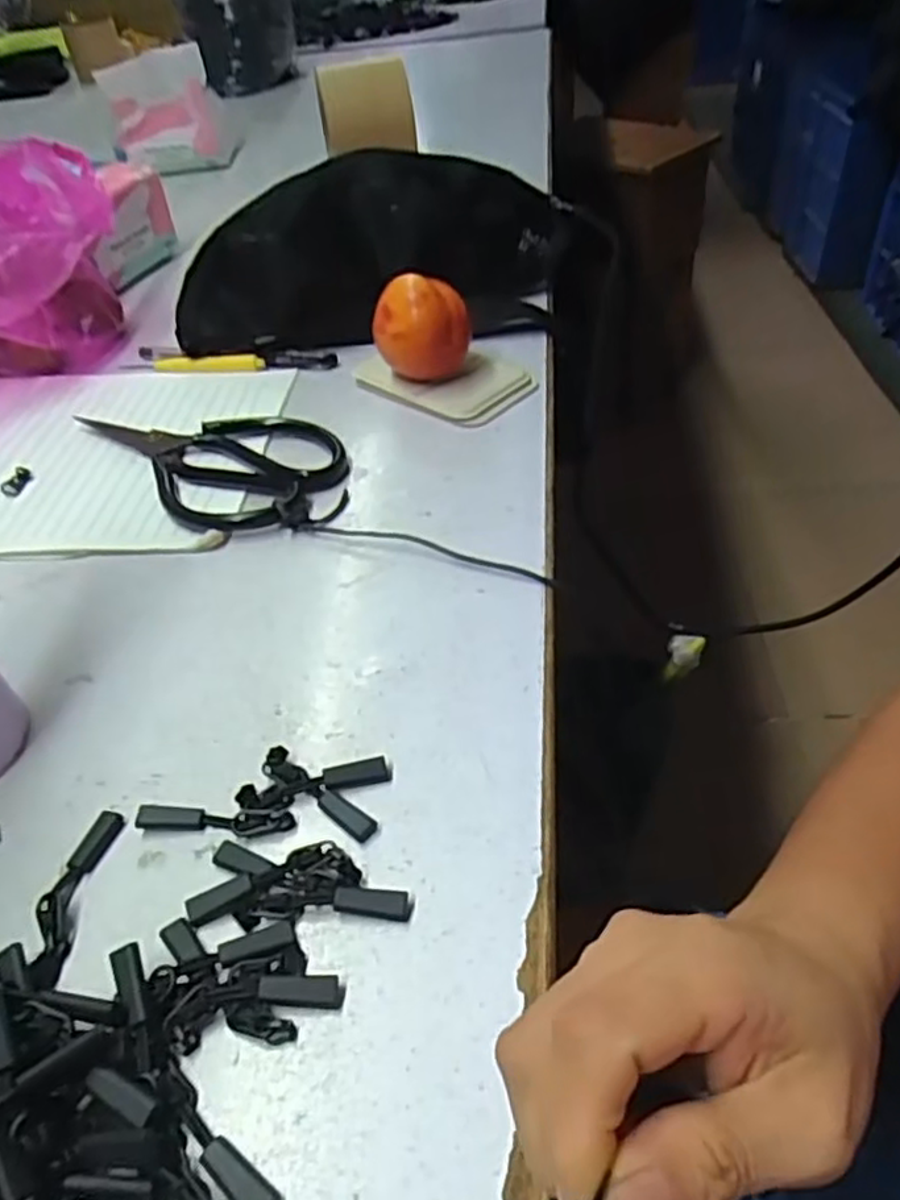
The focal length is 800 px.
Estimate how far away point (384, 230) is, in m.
0.504
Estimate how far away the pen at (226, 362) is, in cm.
54.1
